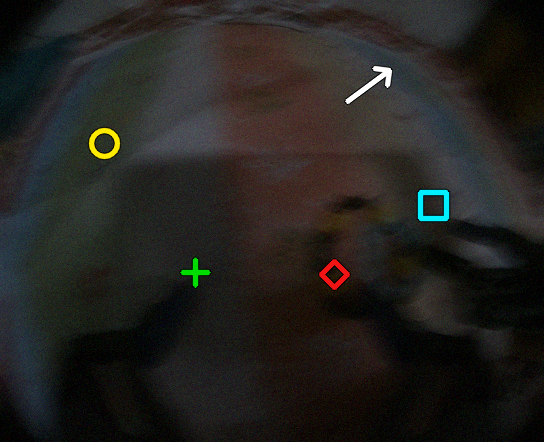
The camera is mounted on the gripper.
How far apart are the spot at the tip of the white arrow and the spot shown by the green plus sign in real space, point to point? 468 mm
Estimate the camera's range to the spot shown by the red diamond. 120 mm
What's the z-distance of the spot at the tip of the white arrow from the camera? 288 mm
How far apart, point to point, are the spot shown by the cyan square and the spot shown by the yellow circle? 316 mm
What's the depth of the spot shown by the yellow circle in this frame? 128 mm
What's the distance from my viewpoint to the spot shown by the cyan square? 165 mm
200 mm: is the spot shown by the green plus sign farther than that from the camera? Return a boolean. false
